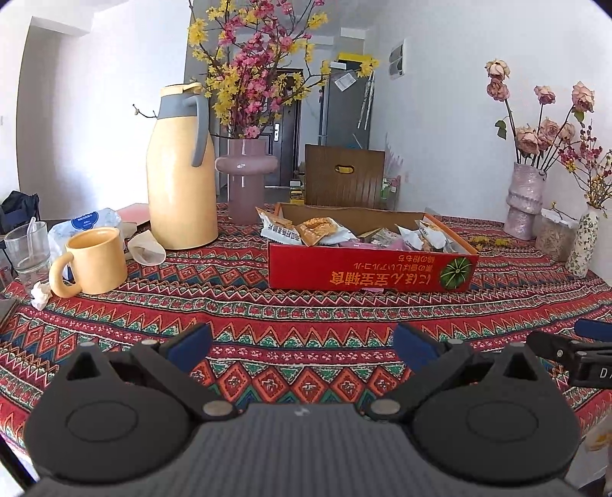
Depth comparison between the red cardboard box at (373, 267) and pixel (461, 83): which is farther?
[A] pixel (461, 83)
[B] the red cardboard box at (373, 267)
[A]
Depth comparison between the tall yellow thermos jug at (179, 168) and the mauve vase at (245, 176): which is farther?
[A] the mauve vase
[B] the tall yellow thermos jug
[A]
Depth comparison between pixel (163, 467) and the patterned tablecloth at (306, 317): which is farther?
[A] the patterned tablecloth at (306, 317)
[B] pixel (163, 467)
[A]
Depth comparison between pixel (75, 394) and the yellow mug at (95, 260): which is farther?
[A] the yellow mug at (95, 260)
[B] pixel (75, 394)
[A]
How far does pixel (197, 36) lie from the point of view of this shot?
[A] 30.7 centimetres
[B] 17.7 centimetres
[A]
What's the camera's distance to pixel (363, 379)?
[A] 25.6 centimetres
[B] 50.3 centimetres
[A]
